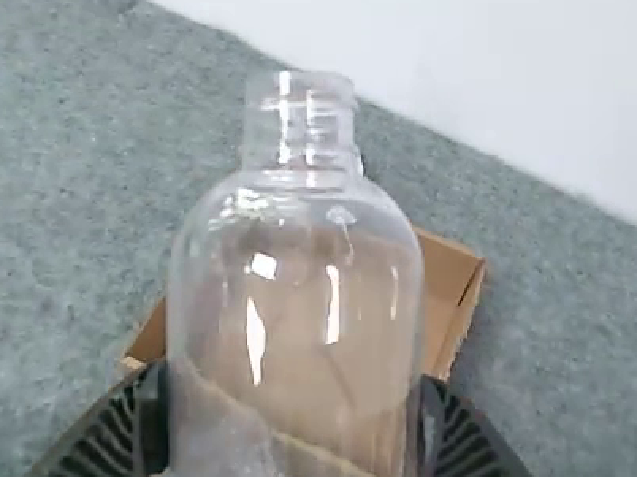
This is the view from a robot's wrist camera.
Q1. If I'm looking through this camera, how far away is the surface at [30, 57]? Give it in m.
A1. Approximately 0.614 meters.

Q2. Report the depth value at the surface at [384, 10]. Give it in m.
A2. Approximately 0.563 meters.

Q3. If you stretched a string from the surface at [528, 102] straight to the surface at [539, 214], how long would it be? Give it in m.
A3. Approximately 0.089 meters.

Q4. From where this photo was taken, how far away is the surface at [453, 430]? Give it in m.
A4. Approximately 0.115 meters.

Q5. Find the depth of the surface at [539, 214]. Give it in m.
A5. Approximately 0.560 meters.

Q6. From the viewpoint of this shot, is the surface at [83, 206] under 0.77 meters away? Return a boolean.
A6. True

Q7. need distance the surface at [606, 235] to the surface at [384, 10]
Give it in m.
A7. Approximately 0.246 meters.

